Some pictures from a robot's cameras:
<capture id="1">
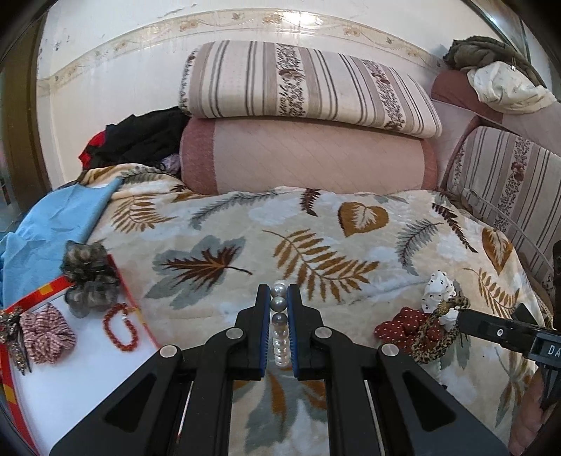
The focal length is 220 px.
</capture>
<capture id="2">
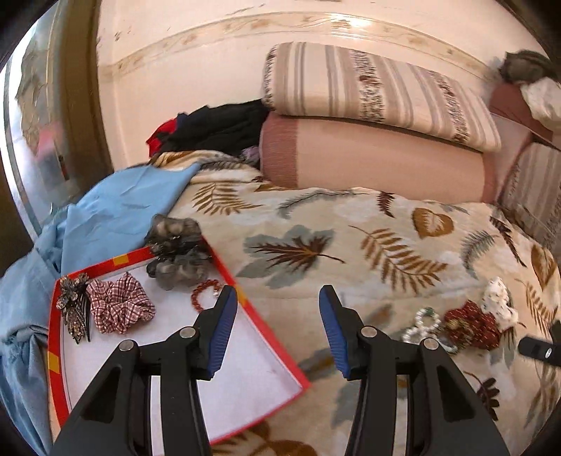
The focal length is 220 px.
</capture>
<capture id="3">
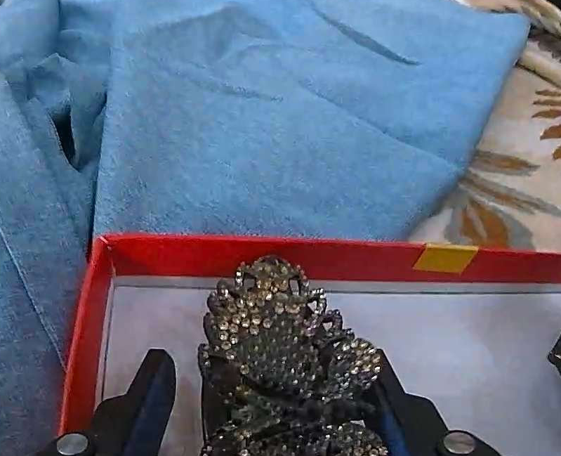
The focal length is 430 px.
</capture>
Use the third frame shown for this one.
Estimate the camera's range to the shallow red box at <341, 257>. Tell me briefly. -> Estimated at 5.9in.
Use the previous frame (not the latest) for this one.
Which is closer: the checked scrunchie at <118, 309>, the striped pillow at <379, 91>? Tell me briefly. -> The checked scrunchie is closest.
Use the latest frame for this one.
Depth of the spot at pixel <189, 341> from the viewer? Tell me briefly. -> It's about 5.5in away.
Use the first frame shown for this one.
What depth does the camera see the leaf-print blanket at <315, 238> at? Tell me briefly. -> Roughly 14.1in.
